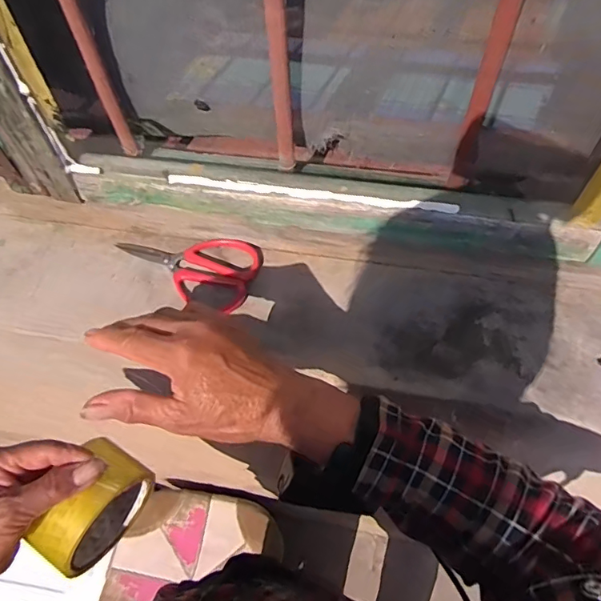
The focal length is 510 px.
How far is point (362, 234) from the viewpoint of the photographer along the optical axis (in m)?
0.46

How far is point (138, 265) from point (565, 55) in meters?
0.40

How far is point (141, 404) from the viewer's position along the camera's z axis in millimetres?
320

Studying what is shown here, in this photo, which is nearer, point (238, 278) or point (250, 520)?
point (238, 278)

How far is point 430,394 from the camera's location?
17.01 inches

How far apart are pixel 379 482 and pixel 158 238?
33.4 centimetres

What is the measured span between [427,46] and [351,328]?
236 mm

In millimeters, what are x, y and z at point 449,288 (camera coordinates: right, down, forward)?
(139, -11, 477)

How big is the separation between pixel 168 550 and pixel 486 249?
964 mm

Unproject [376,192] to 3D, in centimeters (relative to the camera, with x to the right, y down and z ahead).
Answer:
(6.4, -9.1, 43.0)

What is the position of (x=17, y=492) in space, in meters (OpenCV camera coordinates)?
(-0.195, 0.132, 0.349)

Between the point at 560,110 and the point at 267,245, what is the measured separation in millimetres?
273

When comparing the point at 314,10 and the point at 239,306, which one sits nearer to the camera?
the point at 314,10

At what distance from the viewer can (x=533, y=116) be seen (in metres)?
0.39

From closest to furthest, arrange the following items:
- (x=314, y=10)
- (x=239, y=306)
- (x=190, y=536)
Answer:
(x=314, y=10), (x=239, y=306), (x=190, y=536)

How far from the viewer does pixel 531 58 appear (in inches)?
14.47

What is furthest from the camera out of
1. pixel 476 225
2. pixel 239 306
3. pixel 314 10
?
pixel 239 306

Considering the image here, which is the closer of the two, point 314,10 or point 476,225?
point 314,10

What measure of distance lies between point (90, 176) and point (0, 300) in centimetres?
15.6

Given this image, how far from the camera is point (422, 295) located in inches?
18.69

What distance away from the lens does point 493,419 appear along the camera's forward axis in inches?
16.86

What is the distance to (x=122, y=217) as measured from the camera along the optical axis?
0.51 m

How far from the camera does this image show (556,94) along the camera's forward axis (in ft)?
1.24
